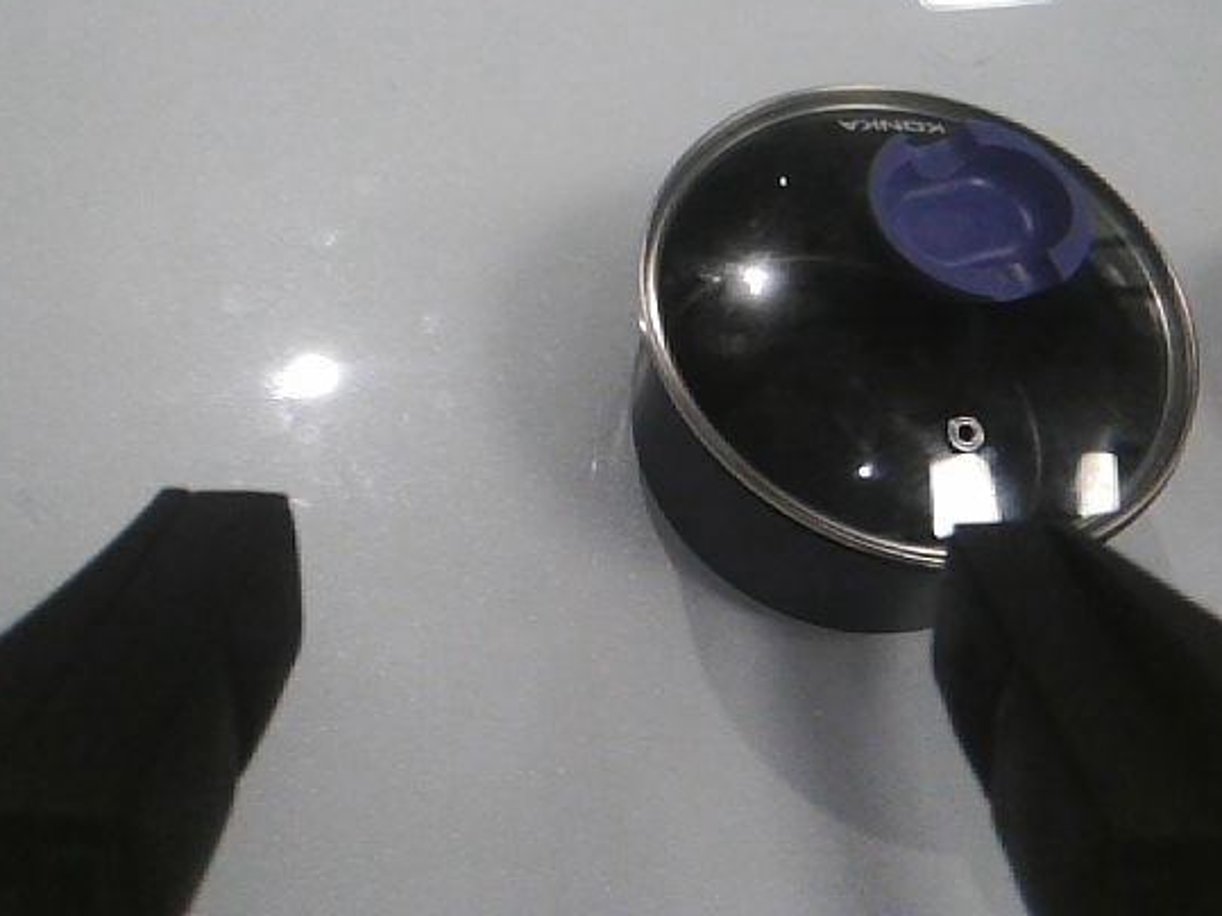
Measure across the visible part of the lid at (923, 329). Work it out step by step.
Actual size: about 16.8 cm
Edges: (644, 260), (1194, 397)
Size in pixels = sqrt((1194 - 644)^2 + (397 - 260)^2) = 567 px
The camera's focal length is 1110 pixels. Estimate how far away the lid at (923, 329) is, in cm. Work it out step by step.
Distance from the camera = focal length * actual size / size in pixels = 1110 * 16.8 / 567 = 32.9 cm
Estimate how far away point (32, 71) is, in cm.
45.9
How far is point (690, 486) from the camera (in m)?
0.346
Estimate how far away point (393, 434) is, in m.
0.396
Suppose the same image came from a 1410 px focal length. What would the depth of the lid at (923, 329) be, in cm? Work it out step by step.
Distance from the camera = focal length * actual size / size in pixels = 1410 * 16.8 / 567 = 41.8 cm
